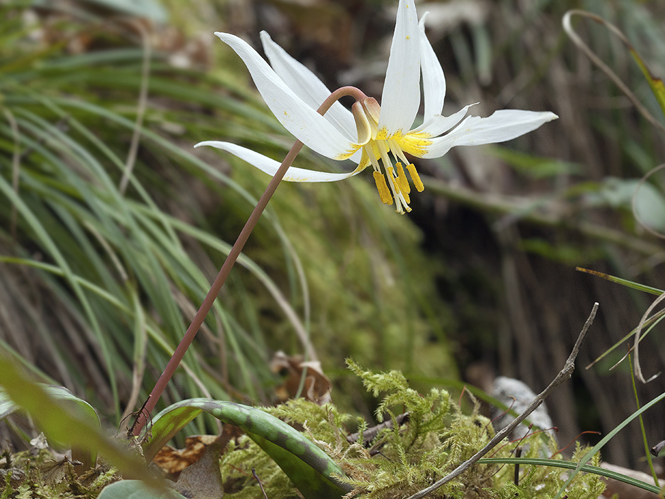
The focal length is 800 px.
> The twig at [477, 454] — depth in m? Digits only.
0.194
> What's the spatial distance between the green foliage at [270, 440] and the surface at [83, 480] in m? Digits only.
0.053
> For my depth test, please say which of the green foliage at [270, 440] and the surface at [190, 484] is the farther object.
surface at [190, 484]
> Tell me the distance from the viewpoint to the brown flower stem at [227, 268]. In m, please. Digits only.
0.213
